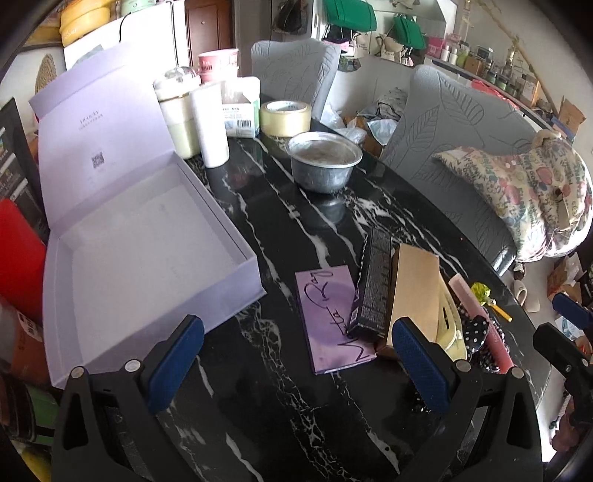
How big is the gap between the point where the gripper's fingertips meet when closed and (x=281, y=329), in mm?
66

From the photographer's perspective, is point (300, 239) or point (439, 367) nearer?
point (439, 367)

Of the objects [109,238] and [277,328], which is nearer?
[277,328]

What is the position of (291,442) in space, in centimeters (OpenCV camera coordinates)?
(-0.3, 14.6, 12.9)

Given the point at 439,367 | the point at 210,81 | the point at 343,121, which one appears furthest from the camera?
the point at 343,121

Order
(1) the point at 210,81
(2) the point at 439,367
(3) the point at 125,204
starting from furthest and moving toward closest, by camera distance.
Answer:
(1) the point at 210,81 > (3) the point at 125,204 > (2) the point at 439,367

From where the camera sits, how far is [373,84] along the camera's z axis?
1717 millimetres

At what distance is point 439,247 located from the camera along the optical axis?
248mm

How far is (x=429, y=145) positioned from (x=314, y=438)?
54.9 centimetres

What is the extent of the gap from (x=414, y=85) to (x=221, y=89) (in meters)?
0.425

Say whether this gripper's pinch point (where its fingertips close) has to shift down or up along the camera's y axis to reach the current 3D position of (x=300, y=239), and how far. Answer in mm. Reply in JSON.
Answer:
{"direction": "up", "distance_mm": 48}

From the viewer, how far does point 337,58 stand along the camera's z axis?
1.278 ft

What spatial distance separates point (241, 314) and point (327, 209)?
16.2 cm

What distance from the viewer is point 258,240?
24.3 centimetres

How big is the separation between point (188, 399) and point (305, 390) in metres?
0.098

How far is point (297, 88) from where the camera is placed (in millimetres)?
524

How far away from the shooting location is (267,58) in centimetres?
57.5

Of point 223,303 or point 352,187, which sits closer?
point 223,303

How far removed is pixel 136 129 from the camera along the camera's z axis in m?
0.227

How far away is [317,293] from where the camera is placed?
0.629ft

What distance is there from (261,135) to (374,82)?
2114 mm

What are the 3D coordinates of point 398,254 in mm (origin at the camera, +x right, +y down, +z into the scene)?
(94, 3, 193)

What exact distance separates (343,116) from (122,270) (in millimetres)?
2308

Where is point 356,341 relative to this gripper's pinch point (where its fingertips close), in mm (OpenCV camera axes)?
(48, 36, 35)

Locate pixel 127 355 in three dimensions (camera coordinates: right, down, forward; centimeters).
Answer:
(-12.9, 8.0, 12.5)

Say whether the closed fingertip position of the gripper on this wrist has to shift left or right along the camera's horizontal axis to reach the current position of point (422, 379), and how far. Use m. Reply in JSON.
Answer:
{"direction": "right", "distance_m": 0.051}

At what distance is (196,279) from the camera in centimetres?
20.8
